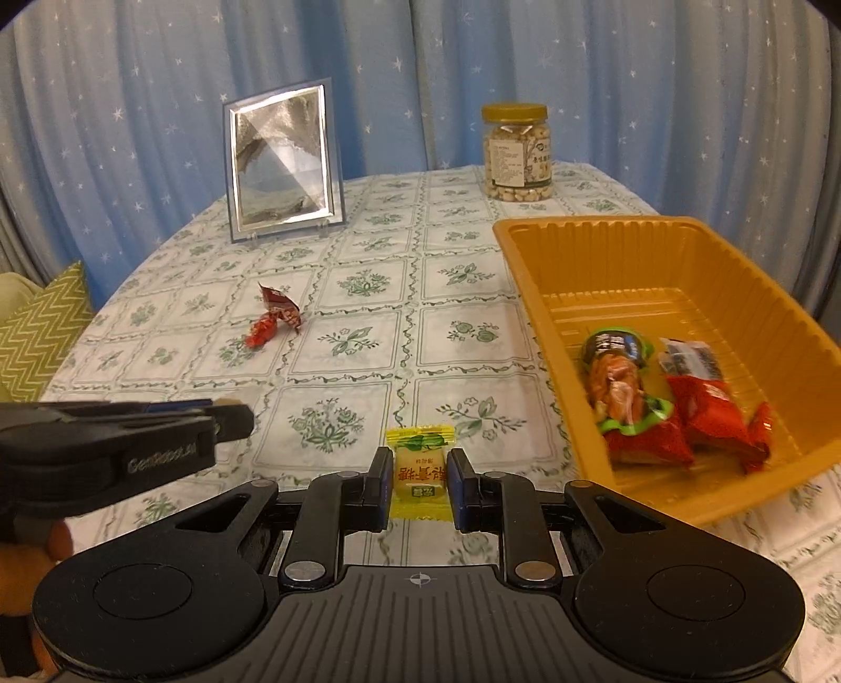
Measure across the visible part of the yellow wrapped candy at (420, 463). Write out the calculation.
Actual span ≈ 3.5 cm
Opposite edges: (420, 425), (420, 520)
Apparent span = 520 − 425 = 95 px
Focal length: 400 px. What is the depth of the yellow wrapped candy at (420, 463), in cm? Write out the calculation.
Distance from the camera = focal length × actual span / apparent span = 400 × 3.5 / 95 = 14.7 cm
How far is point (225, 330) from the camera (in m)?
0.352
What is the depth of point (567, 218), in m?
0.301
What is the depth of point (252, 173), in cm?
46.1
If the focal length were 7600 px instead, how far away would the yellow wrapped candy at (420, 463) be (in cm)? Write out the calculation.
Distance from the camera = focal length × actual span / apparent span = 7600 × 3.5 / 95 = 280.0 cm
